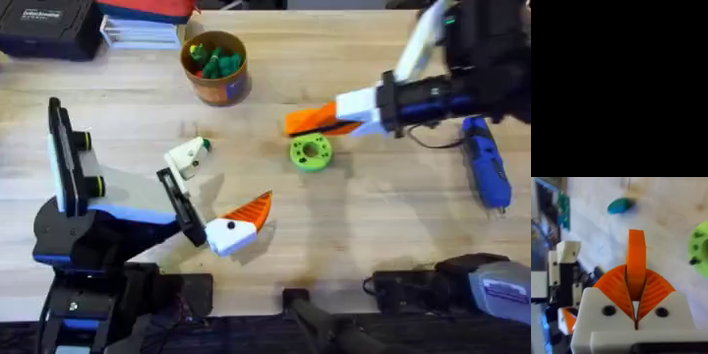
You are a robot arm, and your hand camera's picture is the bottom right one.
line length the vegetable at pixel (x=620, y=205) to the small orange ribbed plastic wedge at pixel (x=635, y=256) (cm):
27.5
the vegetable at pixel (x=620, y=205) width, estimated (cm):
3.4
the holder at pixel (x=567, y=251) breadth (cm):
4.6
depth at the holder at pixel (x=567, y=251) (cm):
35.5
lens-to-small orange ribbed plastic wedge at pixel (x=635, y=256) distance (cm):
16.0
